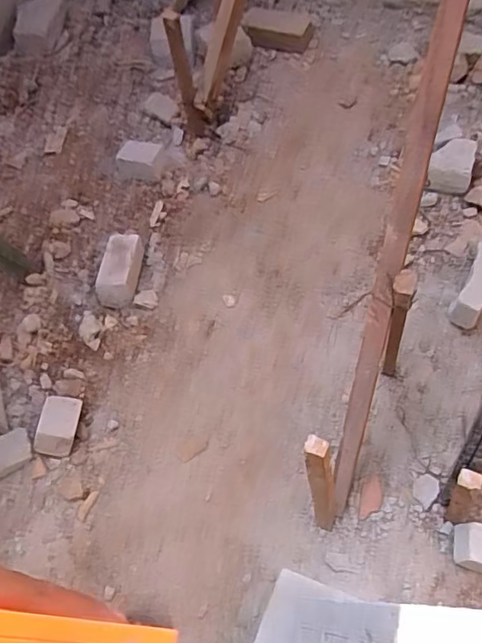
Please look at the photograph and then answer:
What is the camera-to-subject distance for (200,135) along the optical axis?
1718mm

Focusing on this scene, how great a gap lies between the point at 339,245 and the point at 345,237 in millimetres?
28

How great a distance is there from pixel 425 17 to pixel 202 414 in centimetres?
143.7

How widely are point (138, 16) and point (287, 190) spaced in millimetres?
916

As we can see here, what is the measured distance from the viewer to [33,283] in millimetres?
1471

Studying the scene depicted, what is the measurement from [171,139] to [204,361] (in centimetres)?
76.1

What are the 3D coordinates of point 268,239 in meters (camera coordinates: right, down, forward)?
(0.074, -0.208, 1.455)

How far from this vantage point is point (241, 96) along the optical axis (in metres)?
1.771

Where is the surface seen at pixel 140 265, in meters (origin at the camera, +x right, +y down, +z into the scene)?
(-0.246, -0.135, 1.425)

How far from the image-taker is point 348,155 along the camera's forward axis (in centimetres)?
159.0

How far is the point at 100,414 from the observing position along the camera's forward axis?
49.13 inches

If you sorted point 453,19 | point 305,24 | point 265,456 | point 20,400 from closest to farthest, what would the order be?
point 453,19, point 265,456, point 20,400, point 305,24

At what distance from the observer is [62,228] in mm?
1569

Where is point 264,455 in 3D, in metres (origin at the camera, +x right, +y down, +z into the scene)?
(0.050, 0.284, 1.138)

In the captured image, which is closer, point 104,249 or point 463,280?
point 463,280

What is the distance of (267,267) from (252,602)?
2.565 feet

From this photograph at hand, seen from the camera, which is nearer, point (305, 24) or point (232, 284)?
point (232, 284)

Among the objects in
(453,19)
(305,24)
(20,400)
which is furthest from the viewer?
(305,24)

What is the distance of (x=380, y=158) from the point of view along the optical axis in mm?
1541

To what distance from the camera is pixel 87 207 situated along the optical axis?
161.5 centimetres

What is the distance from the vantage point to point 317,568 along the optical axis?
1.002 m

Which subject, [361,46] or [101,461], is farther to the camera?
[361,46]

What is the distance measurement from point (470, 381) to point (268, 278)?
542 mm
